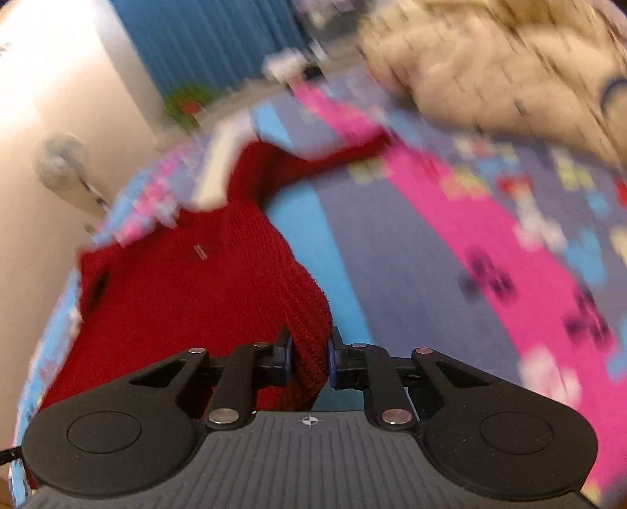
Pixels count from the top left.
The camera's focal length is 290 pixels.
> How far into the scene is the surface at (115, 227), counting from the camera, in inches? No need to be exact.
36 inches.
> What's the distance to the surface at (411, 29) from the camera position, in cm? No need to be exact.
47 centimetres.
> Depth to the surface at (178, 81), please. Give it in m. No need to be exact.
2.03 metres.
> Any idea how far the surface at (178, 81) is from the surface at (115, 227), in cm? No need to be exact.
189 centimetres.
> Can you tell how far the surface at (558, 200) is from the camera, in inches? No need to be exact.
12 inches.
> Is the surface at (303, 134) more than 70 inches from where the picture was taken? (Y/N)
N.
